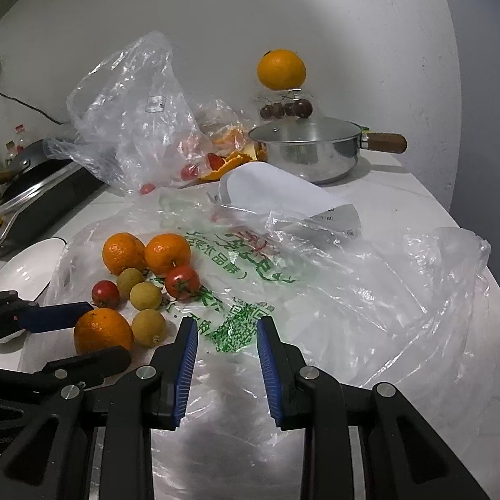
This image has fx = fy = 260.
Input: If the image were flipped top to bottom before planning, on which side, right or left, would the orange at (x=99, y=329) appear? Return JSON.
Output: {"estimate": "left"}
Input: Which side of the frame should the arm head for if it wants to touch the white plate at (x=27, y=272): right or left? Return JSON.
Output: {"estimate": "left"}
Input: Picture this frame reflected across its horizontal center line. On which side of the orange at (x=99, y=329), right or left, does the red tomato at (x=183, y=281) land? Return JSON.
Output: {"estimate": "right"}
